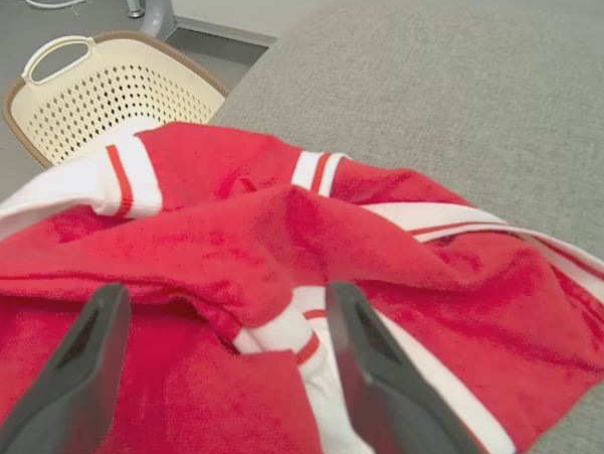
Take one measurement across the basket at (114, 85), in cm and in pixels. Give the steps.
Actual size ≈ 27.0 cm
Endpoints: (3, 116), (195, 63)
Size in pixels = √((195 − 3)² + (116 − 63)²) = 199 px
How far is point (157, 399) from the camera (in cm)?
10.8
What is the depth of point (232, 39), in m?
0.90
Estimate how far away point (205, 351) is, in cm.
11.5
